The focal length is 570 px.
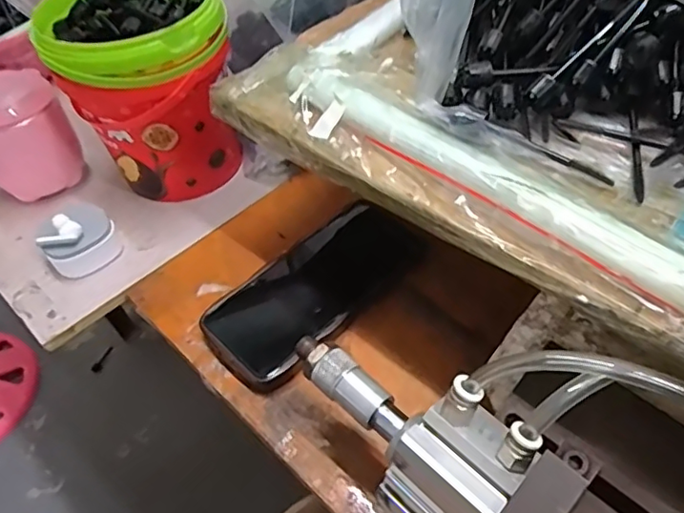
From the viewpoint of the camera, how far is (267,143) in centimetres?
36.1

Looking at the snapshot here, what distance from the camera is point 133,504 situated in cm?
109.0

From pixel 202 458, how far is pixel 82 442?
245 mm

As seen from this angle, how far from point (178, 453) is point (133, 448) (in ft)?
0.303

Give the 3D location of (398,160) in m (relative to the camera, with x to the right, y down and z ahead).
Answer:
(0.031, -0.052, 0.304)

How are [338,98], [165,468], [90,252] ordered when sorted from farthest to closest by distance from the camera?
[165,468] > [90,252] > [338,98]

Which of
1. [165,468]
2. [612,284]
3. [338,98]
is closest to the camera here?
[612,284]

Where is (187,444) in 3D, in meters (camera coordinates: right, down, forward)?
(-0.295, 0.362, 1.128)

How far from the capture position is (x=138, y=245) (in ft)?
1.576

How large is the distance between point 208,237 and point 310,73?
0.189 metres

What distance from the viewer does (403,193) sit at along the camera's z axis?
0.967 ft

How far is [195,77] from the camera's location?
425mm

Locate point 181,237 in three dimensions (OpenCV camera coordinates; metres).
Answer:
(-0.131, -0.016, 0.480)

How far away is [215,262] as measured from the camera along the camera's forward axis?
0.459 m

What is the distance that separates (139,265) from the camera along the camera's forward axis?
1.524 feet

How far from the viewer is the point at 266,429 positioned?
0.364 metres

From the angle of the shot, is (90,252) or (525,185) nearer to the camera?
(525,185)

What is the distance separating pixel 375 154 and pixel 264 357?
16.1cm

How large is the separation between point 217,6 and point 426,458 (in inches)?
13.85

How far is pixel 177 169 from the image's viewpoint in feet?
1.575

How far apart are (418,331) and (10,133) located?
355 millimetres

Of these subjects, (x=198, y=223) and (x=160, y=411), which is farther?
(x=160, y=411)

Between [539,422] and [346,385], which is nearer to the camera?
[539,422]
